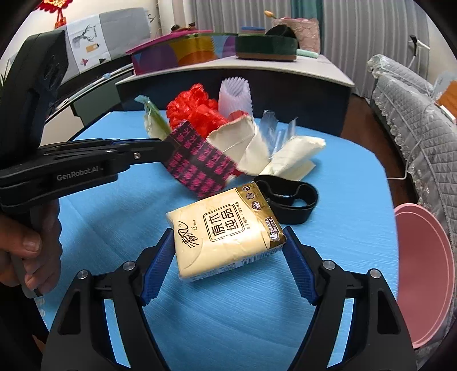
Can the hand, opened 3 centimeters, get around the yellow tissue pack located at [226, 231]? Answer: No.
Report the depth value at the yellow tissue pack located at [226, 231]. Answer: 107 millimeters or so.
